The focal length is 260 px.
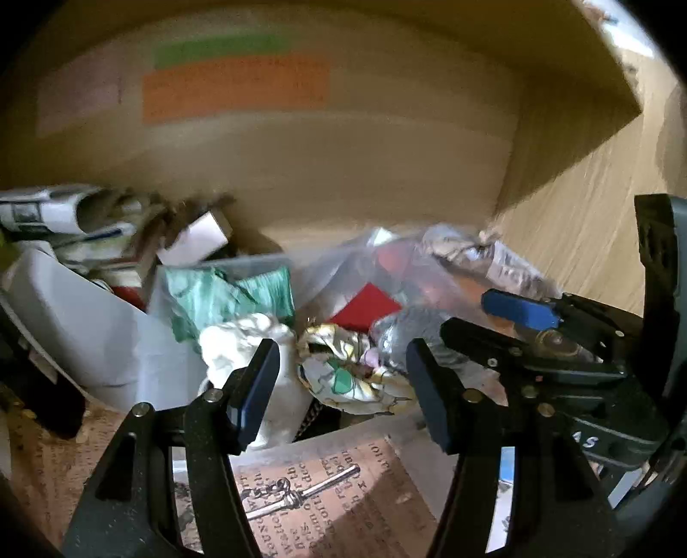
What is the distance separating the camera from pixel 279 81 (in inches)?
8.32

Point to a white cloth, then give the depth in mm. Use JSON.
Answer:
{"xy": [245, 339], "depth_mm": 131}

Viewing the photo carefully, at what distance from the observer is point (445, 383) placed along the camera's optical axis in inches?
3.24

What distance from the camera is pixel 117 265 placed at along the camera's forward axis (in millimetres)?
164

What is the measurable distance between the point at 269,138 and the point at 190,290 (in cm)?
18.0

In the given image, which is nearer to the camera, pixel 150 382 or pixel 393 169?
pixel 150 382

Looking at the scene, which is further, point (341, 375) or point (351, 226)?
point (351, 226)

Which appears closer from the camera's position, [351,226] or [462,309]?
[462,309]

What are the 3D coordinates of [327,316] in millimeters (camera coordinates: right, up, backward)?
(-17, -41, -274)

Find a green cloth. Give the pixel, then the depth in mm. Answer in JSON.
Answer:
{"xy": [223, 296], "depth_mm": 180}

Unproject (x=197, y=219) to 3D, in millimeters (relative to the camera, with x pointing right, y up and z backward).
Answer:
(-138, 55, -218)

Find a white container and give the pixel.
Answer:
(65, 318)

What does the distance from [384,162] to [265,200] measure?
15.4cm

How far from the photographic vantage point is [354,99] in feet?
0.808

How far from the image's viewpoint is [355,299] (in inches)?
9.47

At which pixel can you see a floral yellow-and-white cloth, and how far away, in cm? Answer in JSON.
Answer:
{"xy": [348, 369], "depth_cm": 14.0}

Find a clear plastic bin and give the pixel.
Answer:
[266, 260]

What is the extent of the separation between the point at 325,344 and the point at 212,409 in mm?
89

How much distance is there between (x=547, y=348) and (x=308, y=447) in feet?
1.045

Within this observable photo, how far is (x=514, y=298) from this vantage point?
0.151 metres

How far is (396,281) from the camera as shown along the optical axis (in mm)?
306

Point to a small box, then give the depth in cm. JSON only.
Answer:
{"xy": [198, 241], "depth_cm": 21.9}

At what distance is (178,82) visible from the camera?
0.171 metres
